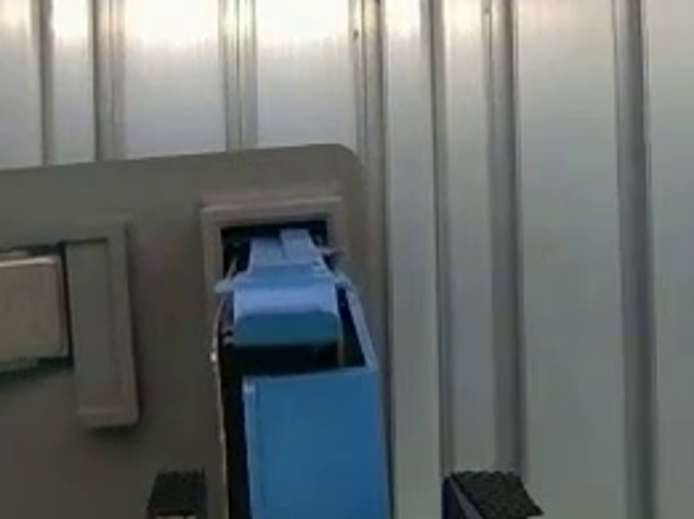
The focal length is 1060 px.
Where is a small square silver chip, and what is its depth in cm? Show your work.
Pixel: (6, 310)
Endpoints: (4, 253), (11, 368)
Span in the image = √((11 − 4)² + (368 − 253)²) = 115 px
True span ≈ 3.3 cm
Distance = focal length × true span / span in the image = 1060 × 3.3 / 115 = 30.4 cm
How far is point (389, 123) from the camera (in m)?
0.323
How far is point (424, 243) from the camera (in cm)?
32.2
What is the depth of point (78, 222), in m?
0.309
